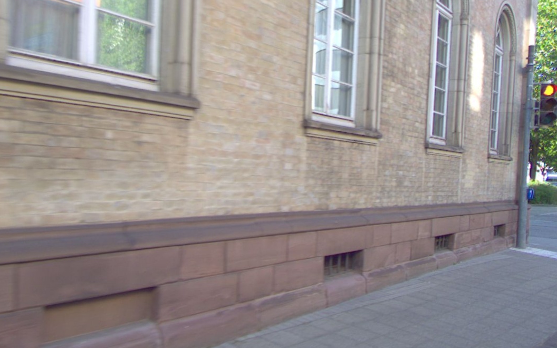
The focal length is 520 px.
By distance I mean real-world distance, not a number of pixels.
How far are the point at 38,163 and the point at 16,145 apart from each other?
160 mm

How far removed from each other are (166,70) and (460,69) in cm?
609

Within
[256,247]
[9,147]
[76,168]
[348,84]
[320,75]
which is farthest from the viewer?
[348,84]

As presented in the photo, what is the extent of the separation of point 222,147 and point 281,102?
0.86 m

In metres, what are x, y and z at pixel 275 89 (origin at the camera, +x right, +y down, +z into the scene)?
(-0.03, -0.72, 4.64)

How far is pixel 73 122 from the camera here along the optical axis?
3077mm

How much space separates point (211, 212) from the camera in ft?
13.3

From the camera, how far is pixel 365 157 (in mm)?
6019

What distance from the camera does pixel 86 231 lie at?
10.3 ft

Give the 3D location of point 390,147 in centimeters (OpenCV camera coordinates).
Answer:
(136, -31, 653)

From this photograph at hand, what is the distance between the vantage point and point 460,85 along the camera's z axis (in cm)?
856

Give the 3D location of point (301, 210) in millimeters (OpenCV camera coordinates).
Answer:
(213, 335, 4998)

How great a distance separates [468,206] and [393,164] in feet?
9.18

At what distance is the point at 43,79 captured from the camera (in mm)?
2866

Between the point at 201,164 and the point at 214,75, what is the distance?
0.67 m

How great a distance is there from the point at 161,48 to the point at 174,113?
53 centimetres

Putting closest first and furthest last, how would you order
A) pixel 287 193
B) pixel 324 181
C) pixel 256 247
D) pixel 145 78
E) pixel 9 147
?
pixel 9 147
pixel 145 78
pixel 256 247
pixel 287 193
pixel 324 181

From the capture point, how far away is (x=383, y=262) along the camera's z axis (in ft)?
20.5

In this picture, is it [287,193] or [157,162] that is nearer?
[157,162]

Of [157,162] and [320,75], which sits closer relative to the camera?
[157,162]

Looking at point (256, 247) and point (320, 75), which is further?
point (320, 75)

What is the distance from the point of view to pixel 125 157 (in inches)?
134

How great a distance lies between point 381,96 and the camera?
6.24 metres
